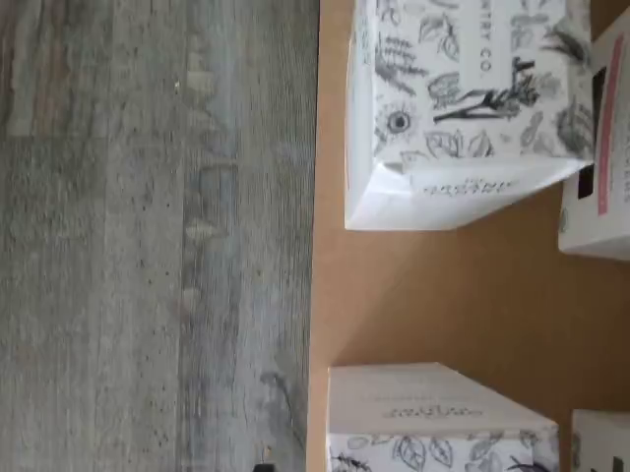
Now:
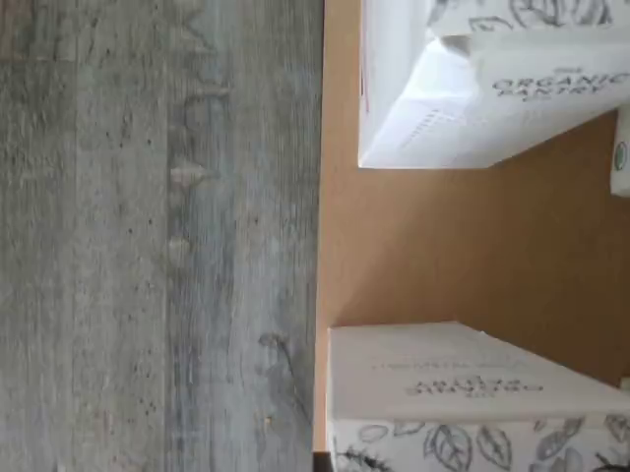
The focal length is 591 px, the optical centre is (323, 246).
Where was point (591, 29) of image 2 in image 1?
[481, 159]
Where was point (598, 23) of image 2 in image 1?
[485, 155]
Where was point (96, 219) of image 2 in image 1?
[121, 272]
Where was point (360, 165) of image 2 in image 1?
[347, 228]
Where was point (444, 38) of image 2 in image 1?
[385, 163]
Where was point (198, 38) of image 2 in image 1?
[211, 118]
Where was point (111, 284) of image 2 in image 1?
[132, 328]
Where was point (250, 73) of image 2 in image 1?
[255, 147]
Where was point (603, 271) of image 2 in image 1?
[553, 318]
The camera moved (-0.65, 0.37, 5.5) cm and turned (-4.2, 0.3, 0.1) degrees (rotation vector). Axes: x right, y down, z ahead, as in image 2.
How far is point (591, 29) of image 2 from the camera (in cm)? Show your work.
Same point in image 1: (481, 159)
Lens distortion: small
With the camera's turn undone = (481, 159) rotated by (4.2, -0.3, -0.1) degrees = (480, 114)
Disparity in x = 480 - 591 = -111 px
Pixels from centre = 480 - 323 = 157 px
Depth = (focal length × move right - pixels from centre × move ahead) / disparity = (591 × (-0.65) - 157 × 5.5) / (-111) = (-384.15 - 863.5) / (-111) = -1247.65 / (-111) = 11.2 cm
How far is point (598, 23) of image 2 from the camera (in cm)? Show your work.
Same point in image 1: (485, 155)
Lens distortion: small
With the camera's turn undone = (485, 155) rotated by (4.2, -0.3, -0.1) degrees = (484, 110)
Disparity in x = 484 - 598 = -114 px
Pixels from centre = 484 - 323 = 161 px
Depth = (focal length × move right - pixels from centre × move ahead) / disparity = (591 × (-0.65) - 161 × 5.5) / (-114) = (-384.15 - 885.5) / (-114) = -1269.65 / (-114) = 11.1 cm
